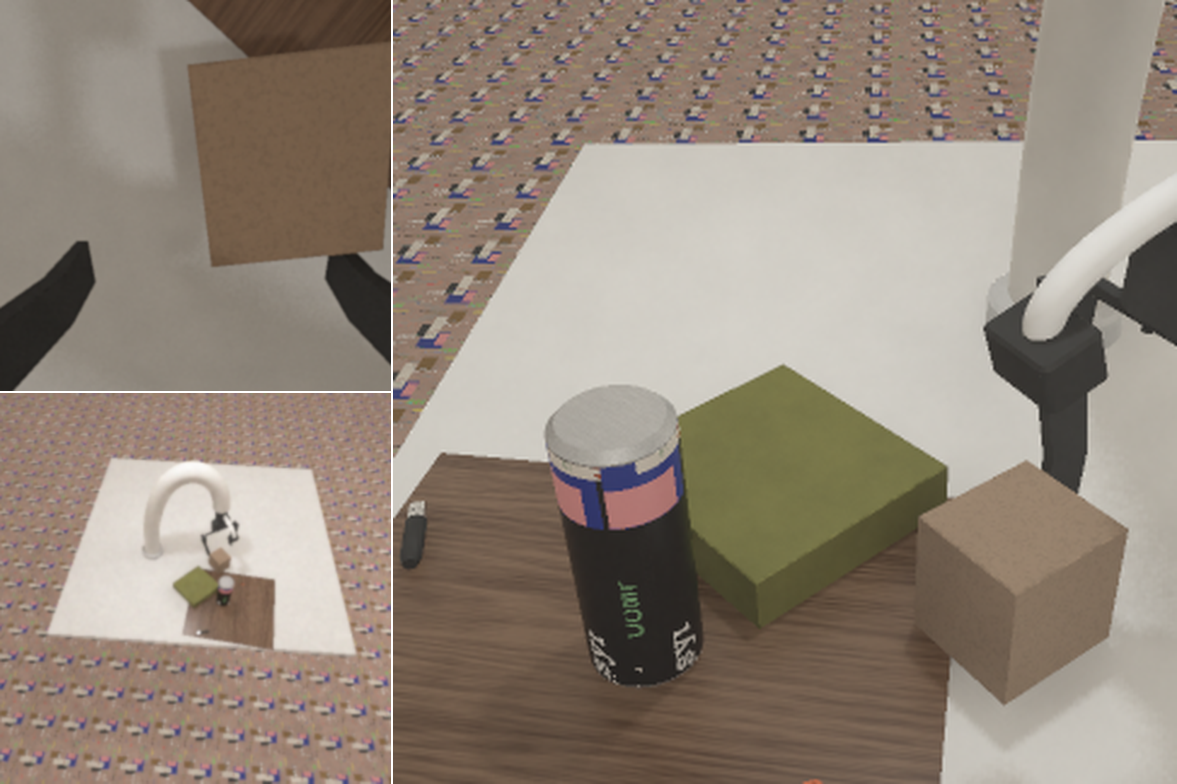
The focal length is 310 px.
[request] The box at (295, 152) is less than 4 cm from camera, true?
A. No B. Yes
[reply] A.
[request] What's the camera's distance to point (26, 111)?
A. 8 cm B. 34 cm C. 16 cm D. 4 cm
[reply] C.
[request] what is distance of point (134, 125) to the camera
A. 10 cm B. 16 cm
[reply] B.
